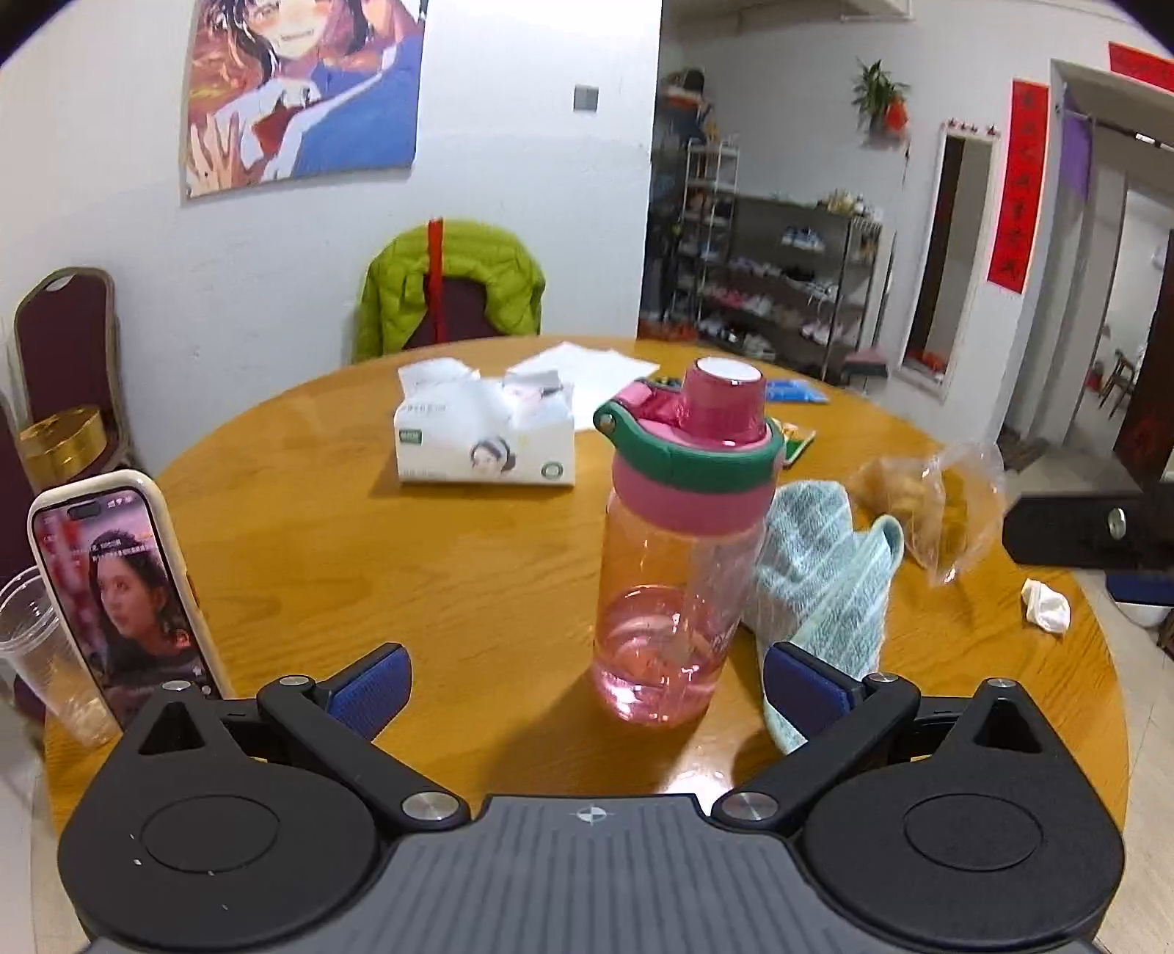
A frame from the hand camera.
the white tissue pack near <462, 425> width, estimated ... 88 mm.
the white tissue pack near <462, 425> length ... 150 mm.
direct distance the green jacket near <483, 253>–the white tissue pack near <462, 425> ... 1161 mm.
